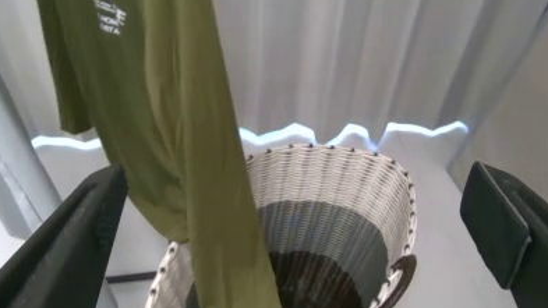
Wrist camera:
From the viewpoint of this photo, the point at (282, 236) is 38.2 inches away.
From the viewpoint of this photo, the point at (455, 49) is 56.0 inches away.
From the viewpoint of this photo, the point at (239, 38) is 50.9 inches away.
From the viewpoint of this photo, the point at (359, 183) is 35.0 inches away.
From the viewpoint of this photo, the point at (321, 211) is 37.0 inches away.
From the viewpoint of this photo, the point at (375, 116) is 60.3 inches away.
